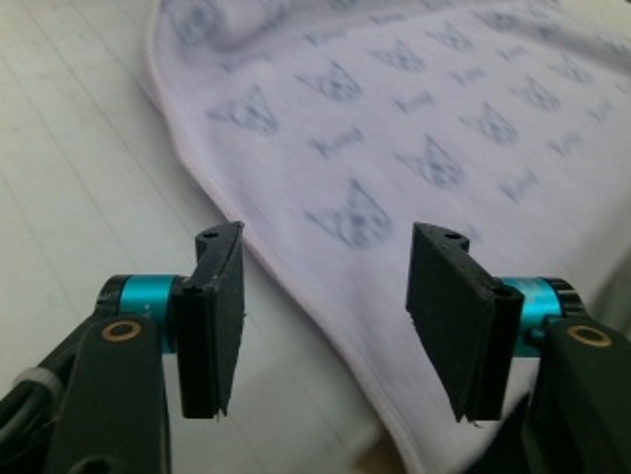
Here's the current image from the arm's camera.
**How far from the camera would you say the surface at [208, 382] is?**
7.0 centimeters

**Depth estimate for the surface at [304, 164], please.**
16.9 centimeters

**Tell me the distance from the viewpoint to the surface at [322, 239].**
14.9 centimeters

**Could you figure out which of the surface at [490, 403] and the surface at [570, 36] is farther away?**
the surface at [570, 36]

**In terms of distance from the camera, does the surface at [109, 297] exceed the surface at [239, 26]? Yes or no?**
no

